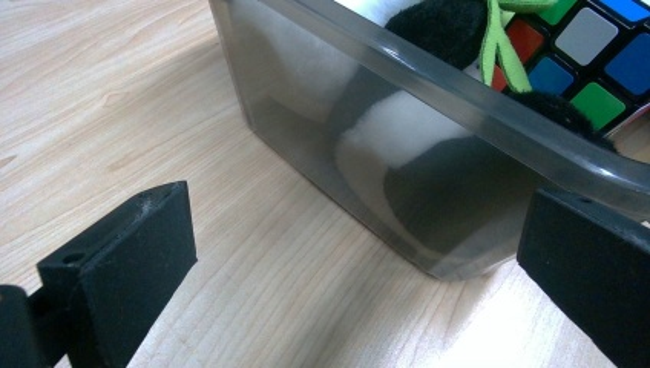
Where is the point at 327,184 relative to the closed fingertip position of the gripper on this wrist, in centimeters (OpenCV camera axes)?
(-0.8, -0.7, 9.1)

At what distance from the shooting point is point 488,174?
0.350 feet

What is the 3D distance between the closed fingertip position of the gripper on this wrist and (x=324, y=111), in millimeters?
58

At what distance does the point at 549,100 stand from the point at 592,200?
0.157ft

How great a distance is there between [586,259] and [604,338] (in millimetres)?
16

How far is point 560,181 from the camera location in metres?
0.077

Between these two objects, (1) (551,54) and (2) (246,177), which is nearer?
(1) (551,54)

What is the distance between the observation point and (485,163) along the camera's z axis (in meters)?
0.105

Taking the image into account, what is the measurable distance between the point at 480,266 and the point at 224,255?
136 mm

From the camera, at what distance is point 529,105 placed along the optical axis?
0.106 m

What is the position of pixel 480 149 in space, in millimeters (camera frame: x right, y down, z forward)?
(48, -11, 102)

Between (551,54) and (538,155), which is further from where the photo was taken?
(551,54)

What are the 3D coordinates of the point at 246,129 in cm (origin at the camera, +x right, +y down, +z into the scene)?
(-5.8, -4.1, 24.6)

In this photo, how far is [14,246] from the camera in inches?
7.30

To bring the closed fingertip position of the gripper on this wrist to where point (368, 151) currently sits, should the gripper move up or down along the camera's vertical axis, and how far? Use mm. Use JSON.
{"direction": "up", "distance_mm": 22}

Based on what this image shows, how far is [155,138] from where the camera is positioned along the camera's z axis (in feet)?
0.772

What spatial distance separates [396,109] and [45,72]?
295 millimetres

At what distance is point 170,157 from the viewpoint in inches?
8.95

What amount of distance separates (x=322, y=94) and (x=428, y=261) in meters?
0.104

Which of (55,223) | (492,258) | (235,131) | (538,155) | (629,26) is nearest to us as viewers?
(538,155)

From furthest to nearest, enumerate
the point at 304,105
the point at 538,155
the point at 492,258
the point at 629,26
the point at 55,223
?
the point at 55,223, the point at 304,105, the point at 492,258, the point at 629,26, the point at 538,155

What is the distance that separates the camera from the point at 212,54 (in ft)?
0.960

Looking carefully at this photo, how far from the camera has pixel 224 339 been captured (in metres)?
0.168

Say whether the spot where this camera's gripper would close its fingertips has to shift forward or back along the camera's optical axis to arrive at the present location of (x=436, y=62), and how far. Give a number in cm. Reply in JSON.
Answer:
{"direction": "back", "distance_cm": 2.0}

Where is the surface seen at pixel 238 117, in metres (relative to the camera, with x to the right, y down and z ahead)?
(-0.066, -0.051, 0.252)

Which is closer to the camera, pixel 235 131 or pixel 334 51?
pixel 334 51

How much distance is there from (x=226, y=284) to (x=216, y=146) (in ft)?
0.327
